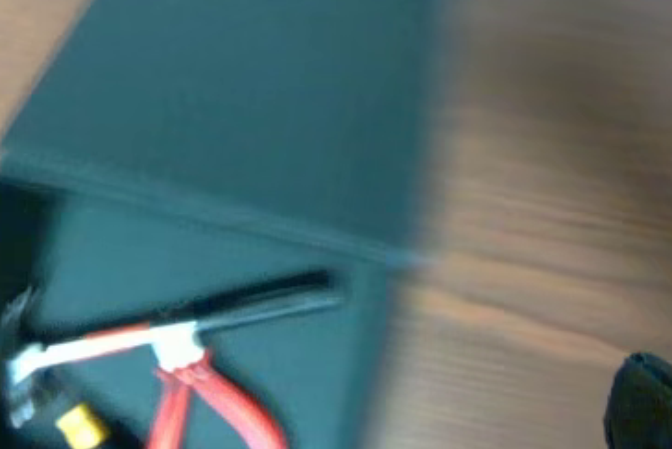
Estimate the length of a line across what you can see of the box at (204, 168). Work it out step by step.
Real size ≈ 19.7 cm
Edges: (18, 117), (415, 227)
Size in the image = √((415 - 18)² + (227 - 117)²) = 412 px
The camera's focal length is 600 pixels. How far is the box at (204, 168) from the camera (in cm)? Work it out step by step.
Depth = focal length · real size / size in the image = 600 · 19.7 / 412 = 28.7 cm
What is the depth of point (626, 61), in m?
0.342
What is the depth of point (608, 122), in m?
0.338
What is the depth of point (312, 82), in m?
0.343
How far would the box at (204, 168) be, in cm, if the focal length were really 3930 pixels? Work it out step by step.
Depth = focal length · real size / size in the image = 3930 · 19.7 / 412 = 187.9 cm
